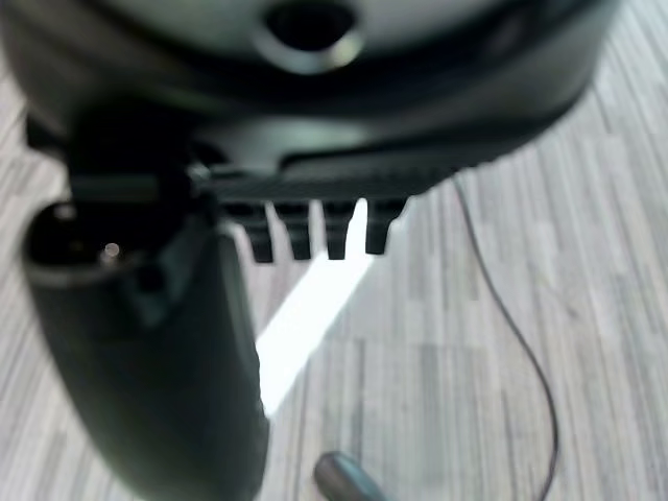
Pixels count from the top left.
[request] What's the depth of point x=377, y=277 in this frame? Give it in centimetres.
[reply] 67.7 centimetres
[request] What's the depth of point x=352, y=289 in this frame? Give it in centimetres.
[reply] 67.3 centimetres
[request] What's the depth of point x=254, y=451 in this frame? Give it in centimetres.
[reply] 11.4 centimetres
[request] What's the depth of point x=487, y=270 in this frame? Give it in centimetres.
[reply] 65.8 centimetres
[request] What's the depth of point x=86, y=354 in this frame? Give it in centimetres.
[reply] 6.8 centimetres
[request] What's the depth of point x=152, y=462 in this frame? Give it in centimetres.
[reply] 8.5 centimetres
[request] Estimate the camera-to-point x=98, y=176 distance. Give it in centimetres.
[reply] 6.4 centimetres
